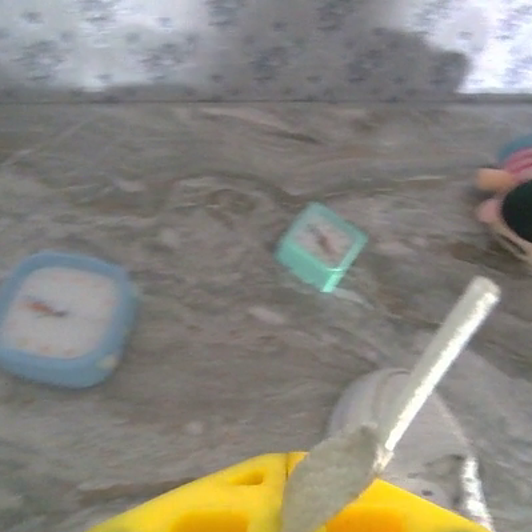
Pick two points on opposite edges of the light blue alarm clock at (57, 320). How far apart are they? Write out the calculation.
True size: about 9.6 cm
Edge pixels: (37, 381), (79, 255)
Size in the image = sqrt((79 - 37)^2 + (381 - 255)^2) = 133 px
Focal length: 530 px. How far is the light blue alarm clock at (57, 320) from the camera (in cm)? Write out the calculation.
Depth = focal length * true size / size in the image = 530 * 9.6 / 133 = 38.3 cm
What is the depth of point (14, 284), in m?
0.379
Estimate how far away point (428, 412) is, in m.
0.373
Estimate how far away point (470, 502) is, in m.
0.326
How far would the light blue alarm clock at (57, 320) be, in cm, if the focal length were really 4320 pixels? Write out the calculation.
Depth = focal length * true size / size in the image = 4320 * 9.6 / 133 = 311.8 cm
